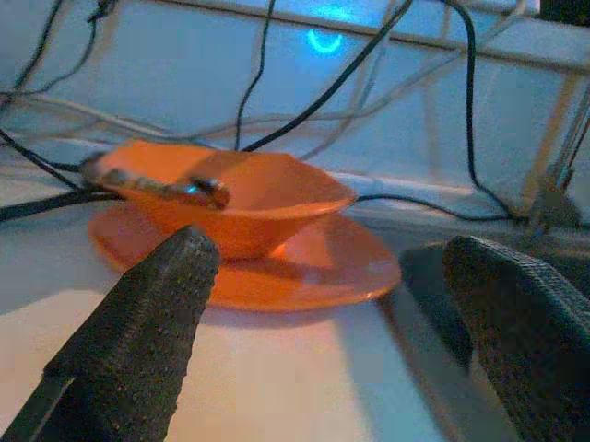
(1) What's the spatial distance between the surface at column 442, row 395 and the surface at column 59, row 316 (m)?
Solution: The distance is about 0.196 m.
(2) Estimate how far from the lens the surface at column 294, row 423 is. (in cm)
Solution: Roughly 15.9 cm.
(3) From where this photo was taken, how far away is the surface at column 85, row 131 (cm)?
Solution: That's 42.8 cm.
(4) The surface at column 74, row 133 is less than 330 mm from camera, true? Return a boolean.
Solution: false
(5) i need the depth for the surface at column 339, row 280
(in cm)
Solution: Estimated at 27.2 cm.
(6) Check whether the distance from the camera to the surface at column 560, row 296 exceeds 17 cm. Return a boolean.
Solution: false
